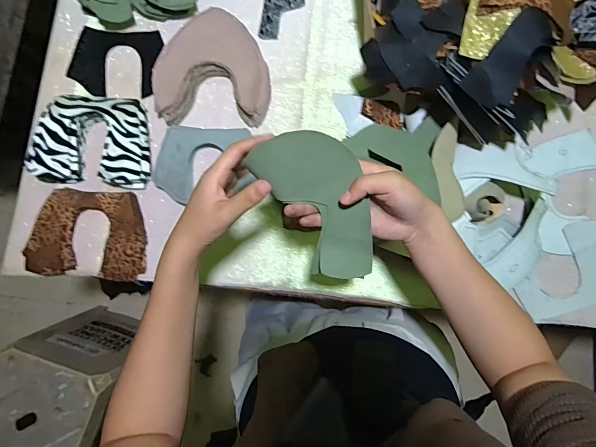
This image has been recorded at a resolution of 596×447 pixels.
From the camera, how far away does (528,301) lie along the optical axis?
52.4cm

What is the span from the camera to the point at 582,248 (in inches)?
20.65

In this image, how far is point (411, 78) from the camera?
447mm

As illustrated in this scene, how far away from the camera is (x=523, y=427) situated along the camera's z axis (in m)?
0.299

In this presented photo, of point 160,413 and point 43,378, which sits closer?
point 160,413

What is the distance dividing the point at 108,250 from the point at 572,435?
585 mm

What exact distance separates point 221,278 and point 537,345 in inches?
16.40

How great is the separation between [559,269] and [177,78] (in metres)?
0.646

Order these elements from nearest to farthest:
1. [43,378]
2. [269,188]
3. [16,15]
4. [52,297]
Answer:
[269,188] → [16,15] → [43,378] → [52,297]

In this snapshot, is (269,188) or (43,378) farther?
(43,378)

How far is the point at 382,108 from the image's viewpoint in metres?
0.551

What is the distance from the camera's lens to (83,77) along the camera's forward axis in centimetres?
60.5

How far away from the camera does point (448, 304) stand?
0.371 metres

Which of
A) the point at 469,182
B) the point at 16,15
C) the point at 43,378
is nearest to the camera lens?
the point at 469,182

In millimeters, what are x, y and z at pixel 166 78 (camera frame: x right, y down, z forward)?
(-199, -223, 565)

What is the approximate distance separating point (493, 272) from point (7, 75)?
83.7cm

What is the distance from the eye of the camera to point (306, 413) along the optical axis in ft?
0.894

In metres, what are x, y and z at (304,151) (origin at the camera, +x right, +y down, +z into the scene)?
(0.006, -0.063, 0.316)

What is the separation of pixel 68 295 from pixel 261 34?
3.597ft

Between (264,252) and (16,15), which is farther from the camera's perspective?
(16,15)

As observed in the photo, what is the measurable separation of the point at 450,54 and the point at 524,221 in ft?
0.880

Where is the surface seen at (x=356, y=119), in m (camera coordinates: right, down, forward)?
(0.093, -0.165, 0.563)

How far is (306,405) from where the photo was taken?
0.278 metres
